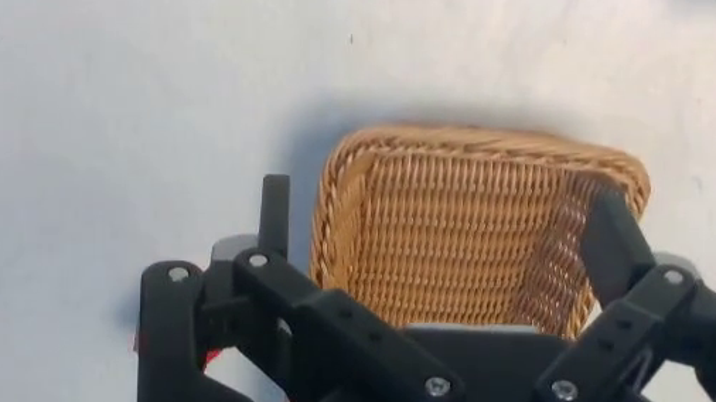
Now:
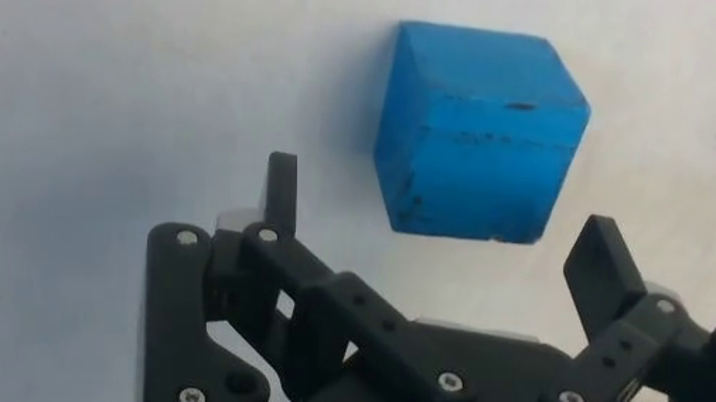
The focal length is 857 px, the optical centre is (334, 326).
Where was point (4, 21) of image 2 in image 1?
out of view
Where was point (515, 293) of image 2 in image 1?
[435, 15]
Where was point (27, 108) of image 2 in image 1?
out of view
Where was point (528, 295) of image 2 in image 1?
[445, 16]
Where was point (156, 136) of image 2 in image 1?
out of view
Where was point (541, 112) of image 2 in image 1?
out of view
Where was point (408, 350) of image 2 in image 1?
moved
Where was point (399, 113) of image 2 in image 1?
out of view
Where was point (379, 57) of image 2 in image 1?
out of view
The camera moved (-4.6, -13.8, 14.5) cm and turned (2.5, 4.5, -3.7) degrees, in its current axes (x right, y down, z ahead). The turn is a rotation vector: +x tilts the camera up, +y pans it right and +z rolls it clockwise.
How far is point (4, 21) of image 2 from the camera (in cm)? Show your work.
Match in image 1: out of view, so can't triangulate
Depth ≈ 27.0 cm
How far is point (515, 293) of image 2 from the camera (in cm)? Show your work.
Match in image 1: (435, 15)
Lens distortion: small
Without the rotation = (435, 15) rotated by (-2.5, -4.5, 3.7) degrees = (385, 63)
Parallax in y = 63 - 293 = -230 px
Pixels from centre = 63 - 326 = -263 px
Depth = (focal length · move down - pixels from centre · move ahead) / parallax = (857 · (-13.8) - (-263) · 14.5) / (-230) = (-11826.6 - (-3813.5)) / (-230) = -8013.1 / (-230) = 34.8 cm
